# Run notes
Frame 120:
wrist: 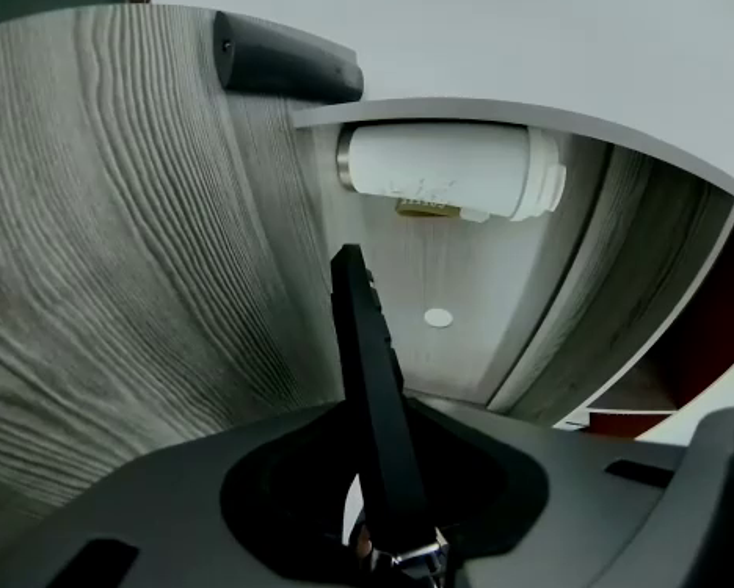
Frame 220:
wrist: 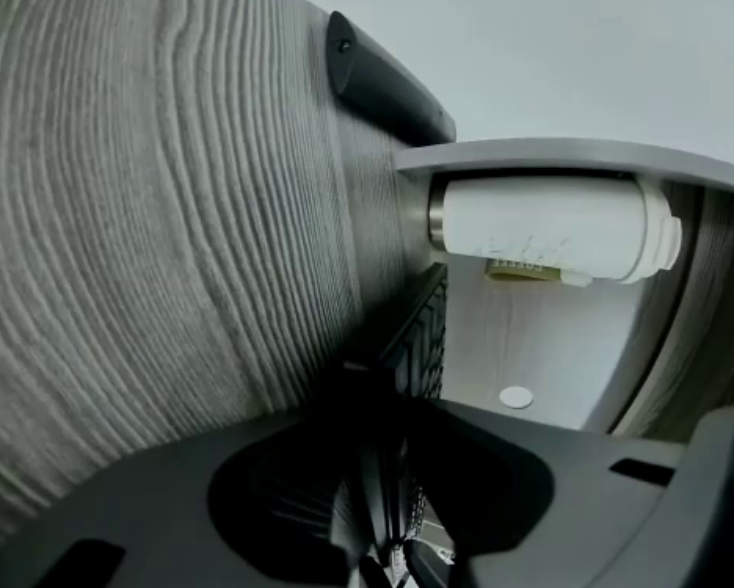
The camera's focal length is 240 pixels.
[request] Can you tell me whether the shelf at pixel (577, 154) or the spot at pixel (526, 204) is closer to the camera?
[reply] Pretty sure it's the shelf at pixel (577, 154).
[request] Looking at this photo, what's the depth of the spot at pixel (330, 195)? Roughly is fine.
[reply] About 89 mm.
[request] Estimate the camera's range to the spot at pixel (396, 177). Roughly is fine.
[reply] Around 133 mm.
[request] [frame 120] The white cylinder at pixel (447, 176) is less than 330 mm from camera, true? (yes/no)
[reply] yes
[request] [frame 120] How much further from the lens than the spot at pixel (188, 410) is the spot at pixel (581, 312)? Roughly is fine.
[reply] I'd say 163 mm.
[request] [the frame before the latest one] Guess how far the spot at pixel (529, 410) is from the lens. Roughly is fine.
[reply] 380 mm, roughly.
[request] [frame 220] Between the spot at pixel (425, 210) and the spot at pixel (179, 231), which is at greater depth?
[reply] The spot at pixel (425, 210) is deeper.
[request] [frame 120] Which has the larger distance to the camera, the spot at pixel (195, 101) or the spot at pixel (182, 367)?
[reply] The spot at pixel (182, 367).
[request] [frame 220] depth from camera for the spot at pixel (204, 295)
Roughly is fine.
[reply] The depth is 54 mm.
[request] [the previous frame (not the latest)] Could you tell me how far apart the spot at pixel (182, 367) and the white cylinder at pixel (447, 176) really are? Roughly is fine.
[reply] I'd say 221 mm.
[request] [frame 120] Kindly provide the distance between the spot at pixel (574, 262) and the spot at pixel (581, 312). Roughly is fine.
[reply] About 88 mm.
